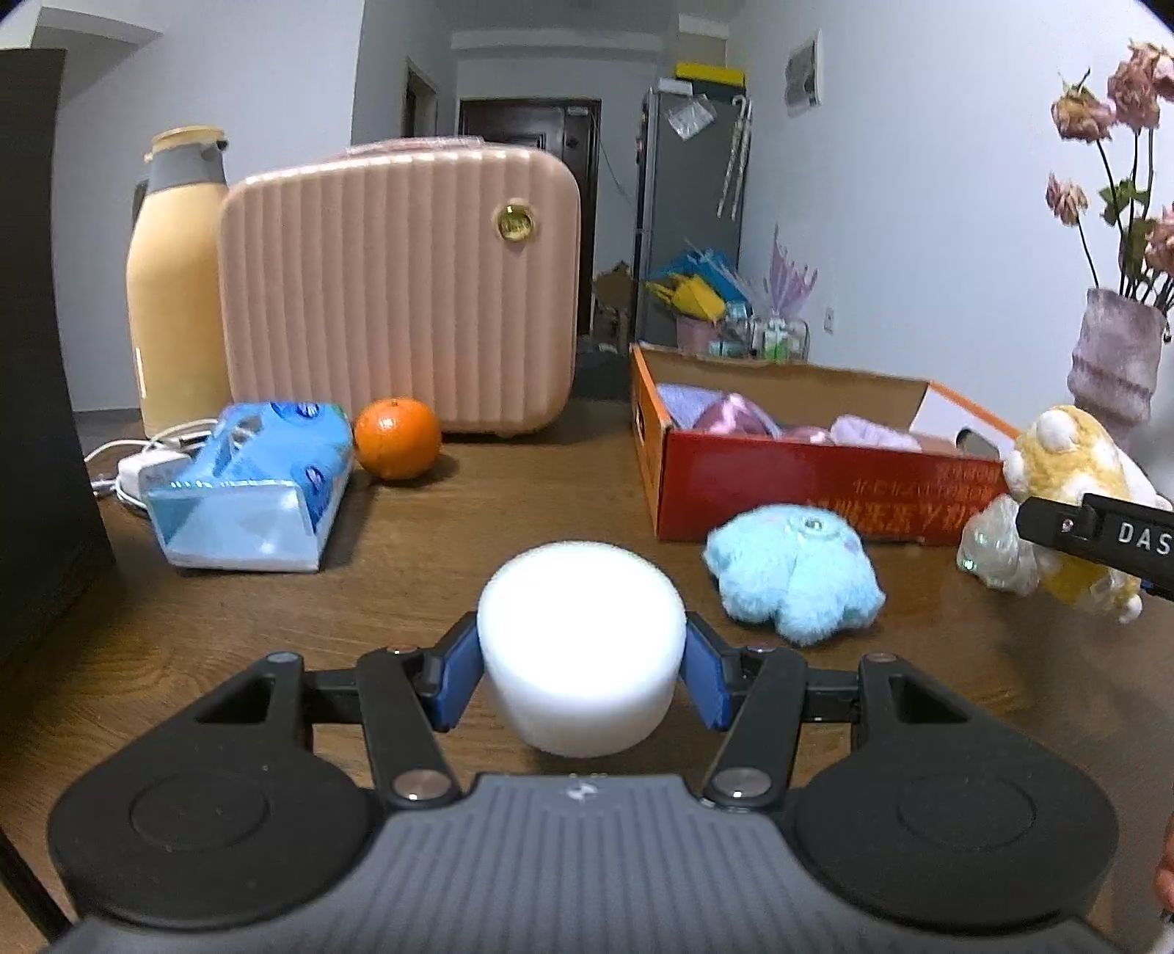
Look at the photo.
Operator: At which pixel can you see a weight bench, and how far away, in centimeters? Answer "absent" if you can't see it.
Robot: absent
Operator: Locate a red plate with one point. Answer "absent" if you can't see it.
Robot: absent
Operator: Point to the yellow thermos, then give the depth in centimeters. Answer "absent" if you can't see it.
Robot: (177,286), 36.7 centimeters
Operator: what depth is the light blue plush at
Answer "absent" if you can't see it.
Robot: approx. 24.3 centimeters
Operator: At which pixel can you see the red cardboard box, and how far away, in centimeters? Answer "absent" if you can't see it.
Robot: (808,490), 30.1 centimeters
